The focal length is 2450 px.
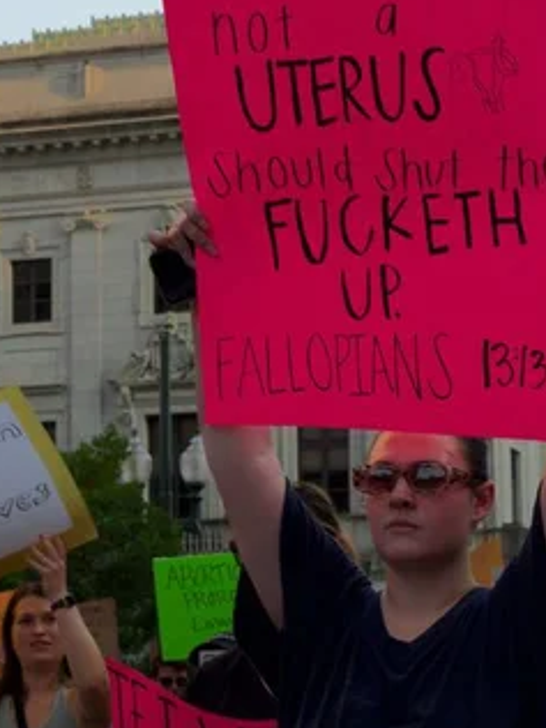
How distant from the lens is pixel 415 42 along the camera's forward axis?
13.9ft

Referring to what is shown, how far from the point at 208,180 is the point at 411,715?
101 centimetres

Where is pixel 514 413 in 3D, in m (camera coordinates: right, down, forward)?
(0.40, 0.08, 4.00)

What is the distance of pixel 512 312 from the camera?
404 cm

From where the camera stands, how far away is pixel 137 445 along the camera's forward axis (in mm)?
47753

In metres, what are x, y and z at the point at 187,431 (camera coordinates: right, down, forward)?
(-1.73, 1.38, 49.71)

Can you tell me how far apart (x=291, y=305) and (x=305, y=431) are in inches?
1844

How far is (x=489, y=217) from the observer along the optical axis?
161 inches

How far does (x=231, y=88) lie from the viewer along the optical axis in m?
4.33

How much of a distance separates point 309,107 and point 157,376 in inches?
1769

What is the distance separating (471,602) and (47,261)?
47.9m

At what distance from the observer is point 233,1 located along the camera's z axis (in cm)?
436

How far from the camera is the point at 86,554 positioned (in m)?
38.0

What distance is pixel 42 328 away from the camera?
168 feet

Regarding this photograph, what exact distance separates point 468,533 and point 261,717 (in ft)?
7.95

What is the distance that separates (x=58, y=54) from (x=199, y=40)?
47.4 metres

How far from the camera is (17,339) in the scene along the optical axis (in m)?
51.4

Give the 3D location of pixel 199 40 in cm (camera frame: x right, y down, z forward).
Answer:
(-13, -57, 434)
